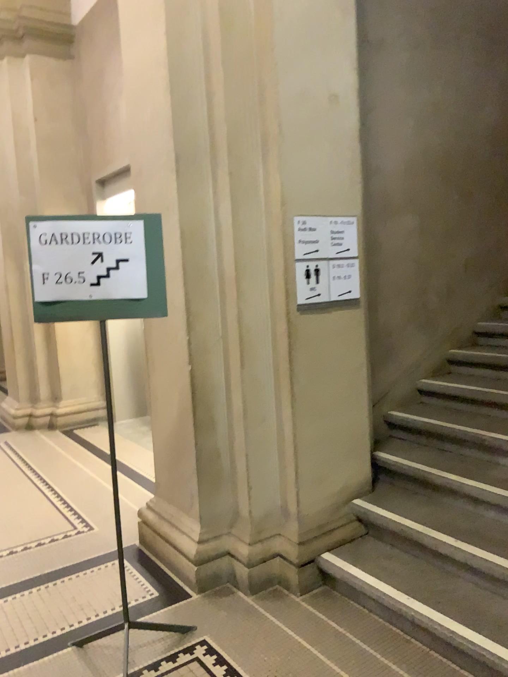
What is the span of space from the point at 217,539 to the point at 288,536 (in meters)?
0.38

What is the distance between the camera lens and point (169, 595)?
279cm

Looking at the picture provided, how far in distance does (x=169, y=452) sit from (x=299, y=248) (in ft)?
4.13

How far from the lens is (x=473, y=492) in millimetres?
2799

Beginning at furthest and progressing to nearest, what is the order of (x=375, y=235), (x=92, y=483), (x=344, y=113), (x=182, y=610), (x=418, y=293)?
(x=92, y=483), (x=418, y=293), (x=375, y=235), (x=344, y=113), (x=182, y=610)

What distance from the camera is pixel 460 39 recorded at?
386 centimetres

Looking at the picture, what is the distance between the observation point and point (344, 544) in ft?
9.39

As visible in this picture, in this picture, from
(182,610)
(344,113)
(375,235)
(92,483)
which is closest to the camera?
(182,610)

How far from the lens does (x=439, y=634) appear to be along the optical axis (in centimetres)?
219

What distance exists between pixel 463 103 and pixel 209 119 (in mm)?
2131

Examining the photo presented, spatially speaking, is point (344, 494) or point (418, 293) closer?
point (344, 494)

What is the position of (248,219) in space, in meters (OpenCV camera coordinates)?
(-0.03, -0.56, 2.72)

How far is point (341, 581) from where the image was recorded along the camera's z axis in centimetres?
264

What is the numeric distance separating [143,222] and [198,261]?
64 cm

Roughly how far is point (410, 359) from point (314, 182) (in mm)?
1552

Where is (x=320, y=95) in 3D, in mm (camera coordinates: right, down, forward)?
(316, -1173, 2750)

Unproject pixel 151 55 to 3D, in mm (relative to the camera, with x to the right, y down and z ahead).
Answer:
(-525, -1416, 2852)

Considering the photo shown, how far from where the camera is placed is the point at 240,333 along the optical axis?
2809 millimetres

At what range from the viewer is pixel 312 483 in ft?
9.37

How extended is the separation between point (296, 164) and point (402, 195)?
1.18 meters

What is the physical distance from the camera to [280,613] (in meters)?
2.59

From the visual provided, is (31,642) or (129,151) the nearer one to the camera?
(31,642)
